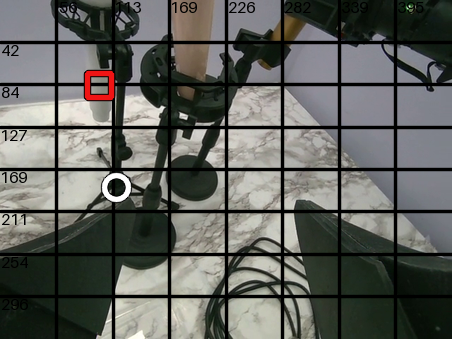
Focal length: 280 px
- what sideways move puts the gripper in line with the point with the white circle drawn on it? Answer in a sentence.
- The sideways correction needed to align the end effector with the point with the white circle drawn on it is 174 millimeters to the left.
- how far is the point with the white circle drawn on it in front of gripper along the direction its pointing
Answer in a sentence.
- The forward offset of the point with the white circle drawn on it from the gripper's fingertips along the gripper's pointing direction is 189 millimeters.
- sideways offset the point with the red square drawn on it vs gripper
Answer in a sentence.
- Seen from the wrist camera, the point with the red square drawn on it is offset from the fingertips by 172 millimeters to the left.
